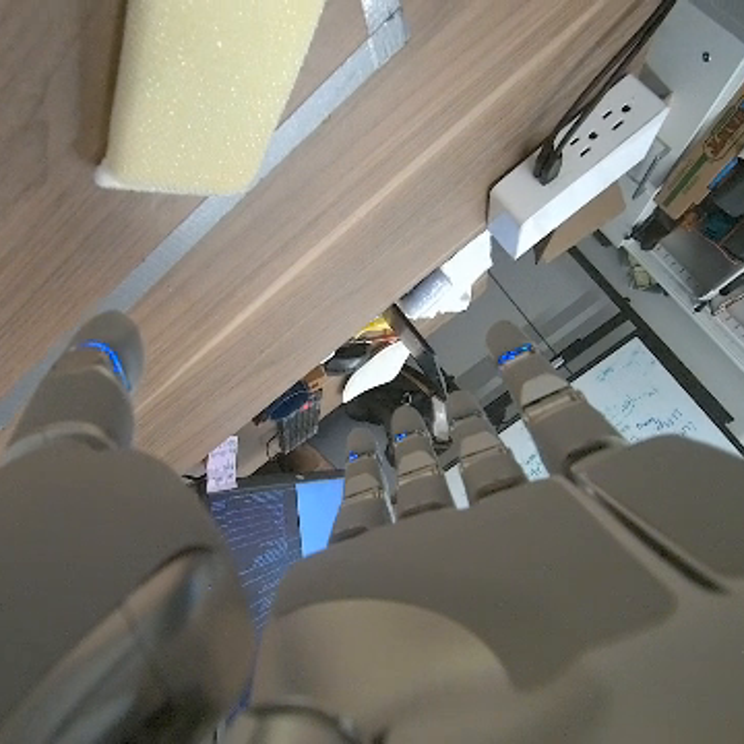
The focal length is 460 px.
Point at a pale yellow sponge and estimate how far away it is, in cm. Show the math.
Position in the image: (213, 52)
Edge pixels: (118, 76), (283, 107)
Span in the image = √((283 − 118)² + (107 − 76)²) = 168 px
True span ≈ 6.8 cm
Depth = focal length × true span ÷ span in the image = 460 × 6.8 ÷ 168 = 18.6 cm
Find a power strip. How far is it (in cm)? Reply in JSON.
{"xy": [530, 207], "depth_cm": 39.4}
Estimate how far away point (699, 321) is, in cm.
171.5
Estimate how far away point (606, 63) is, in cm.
35.3
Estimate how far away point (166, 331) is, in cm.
31.8
